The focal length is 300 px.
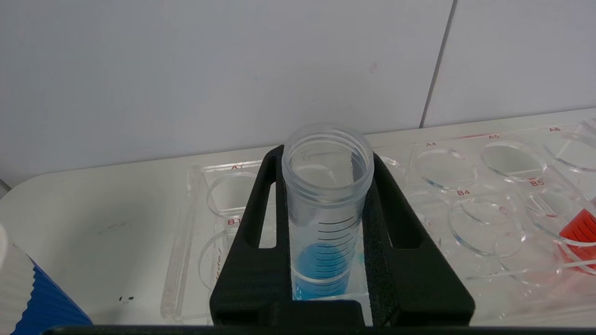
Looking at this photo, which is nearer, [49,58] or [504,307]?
[504,307]

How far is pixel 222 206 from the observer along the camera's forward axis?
26.5cm

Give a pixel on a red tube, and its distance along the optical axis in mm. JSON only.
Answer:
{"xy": [579, 235], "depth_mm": 167}

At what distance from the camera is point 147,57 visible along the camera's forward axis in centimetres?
22.8

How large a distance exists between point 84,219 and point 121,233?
0.04 meters

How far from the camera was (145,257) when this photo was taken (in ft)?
0.76

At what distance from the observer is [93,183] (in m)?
0.29

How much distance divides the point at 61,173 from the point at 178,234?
0.16m

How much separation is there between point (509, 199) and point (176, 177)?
0.985 feet

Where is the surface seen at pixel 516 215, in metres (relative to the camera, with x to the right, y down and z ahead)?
(0.179, 0.041, 0.240)

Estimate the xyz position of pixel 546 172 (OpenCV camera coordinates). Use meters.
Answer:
(0.226, 0.007, 0.267)

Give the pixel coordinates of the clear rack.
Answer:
[466, 195]

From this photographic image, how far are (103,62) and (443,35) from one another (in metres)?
0.27

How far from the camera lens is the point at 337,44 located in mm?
233

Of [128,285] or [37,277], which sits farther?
[128,285]

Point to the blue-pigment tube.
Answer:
[326,209]

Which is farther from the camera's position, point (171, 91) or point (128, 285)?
point (171, 91)

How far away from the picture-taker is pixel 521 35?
245mm

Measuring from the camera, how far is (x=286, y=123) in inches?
10.99

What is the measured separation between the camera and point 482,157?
0.28 meters
